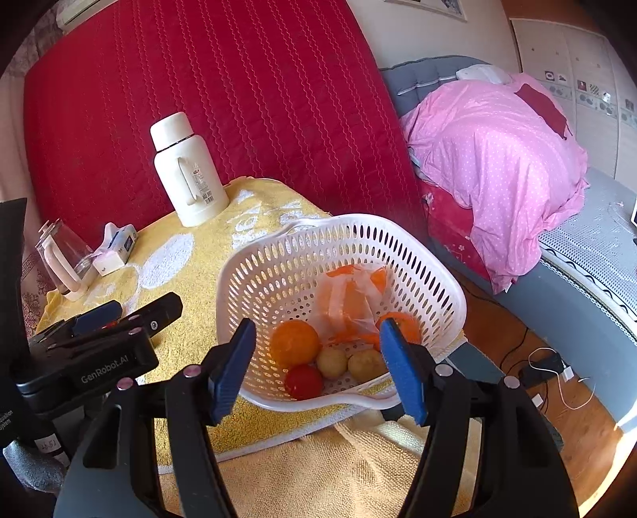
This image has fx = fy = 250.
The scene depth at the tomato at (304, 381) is 16.1 centimetres.
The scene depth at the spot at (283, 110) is 82.1 centimetres.
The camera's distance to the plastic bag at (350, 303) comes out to 18.1 centimetres.
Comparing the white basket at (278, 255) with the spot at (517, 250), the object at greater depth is the spot at (517, 250).
